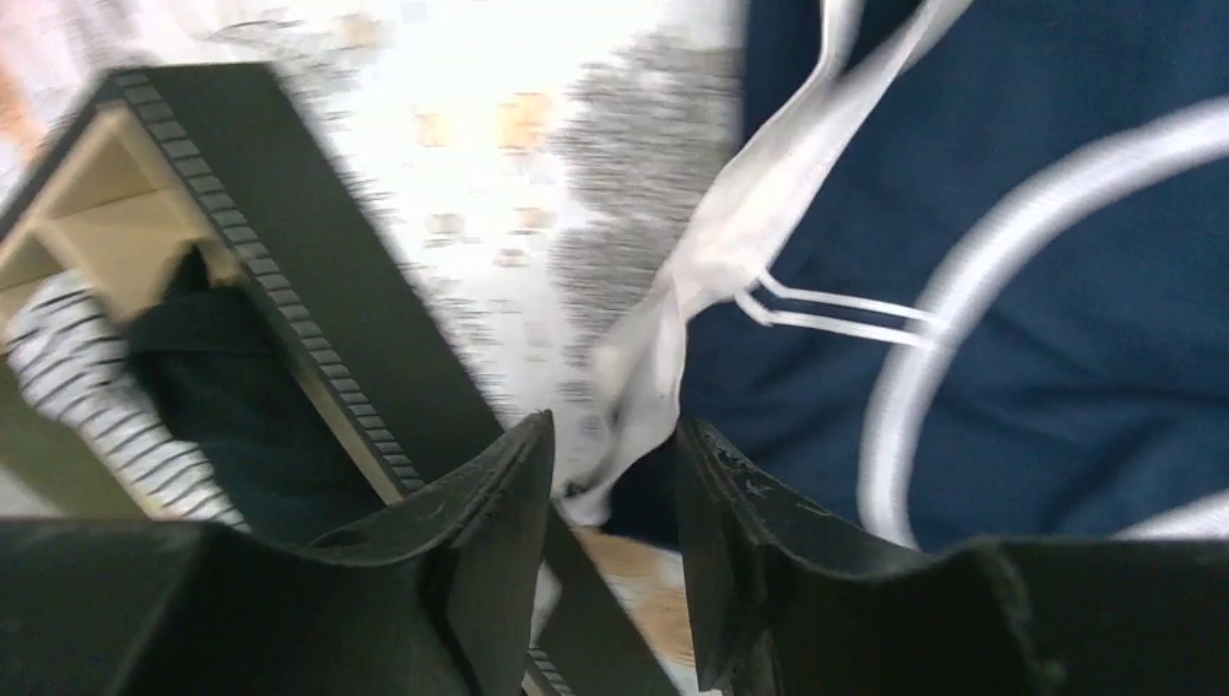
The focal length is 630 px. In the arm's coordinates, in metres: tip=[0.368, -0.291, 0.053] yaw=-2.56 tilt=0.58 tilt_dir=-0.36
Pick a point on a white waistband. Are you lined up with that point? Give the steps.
White waistband: at (680, 312)
Going straight down, the gripper lands at: (641, 390)
Offset right in the picture ≈ 0.009 m
Offset up in the picture ≈ 0.023 m
Picture right, in the arm's axes = (cos(yaw), sin(yaw)) = (cos(-2.56), sin(-2.56)) = (-0.836, -0.549)
Picture up, in the arm's axes = (-sin(yaw), cos(yaw)) = (0.549, -0.836)
Move = offset right × picture right + offset up × picture up = 0.009 × (-0.836, -0.549) + 0.023 × (0.549, -0.836) = (0.005, -0.024) m
New position = tip + move = (0.368, -0.291) + (0.005, -0.024) = (0.373, -0.315) m
Distance to move = √(0.005² + (-0.024)²) = 0.025 m
Lined up (within 0.02 m)? 0.025 ≥ 0.02, so no
